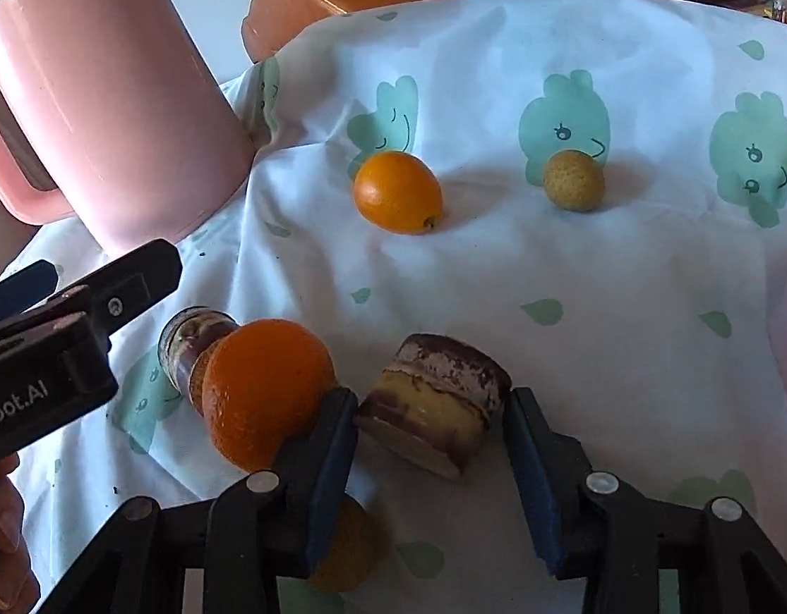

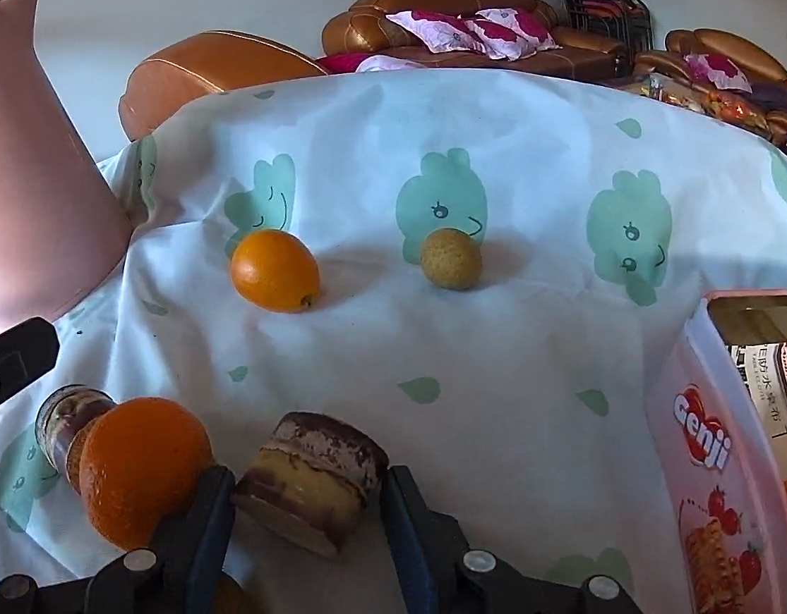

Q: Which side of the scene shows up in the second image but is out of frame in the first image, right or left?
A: right
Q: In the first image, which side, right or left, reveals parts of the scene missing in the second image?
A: left
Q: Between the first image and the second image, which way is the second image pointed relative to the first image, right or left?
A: right
